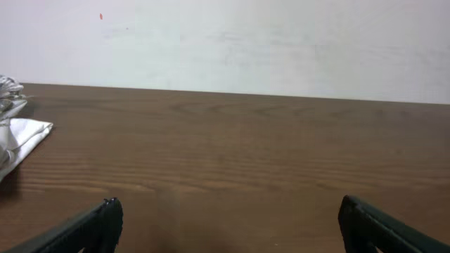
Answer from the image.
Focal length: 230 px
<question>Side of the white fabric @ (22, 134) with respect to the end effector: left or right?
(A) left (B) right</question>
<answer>(A) left</answer>
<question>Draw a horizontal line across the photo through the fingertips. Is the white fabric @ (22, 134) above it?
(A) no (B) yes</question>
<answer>(B) yes</answer>
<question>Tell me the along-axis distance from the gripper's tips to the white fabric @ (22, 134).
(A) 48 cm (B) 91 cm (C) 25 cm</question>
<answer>(C) 25 cm</answer>
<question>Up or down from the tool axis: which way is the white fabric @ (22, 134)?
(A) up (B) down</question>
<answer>(B) down</answer>
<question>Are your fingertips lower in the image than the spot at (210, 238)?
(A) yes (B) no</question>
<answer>(B) no</answer>
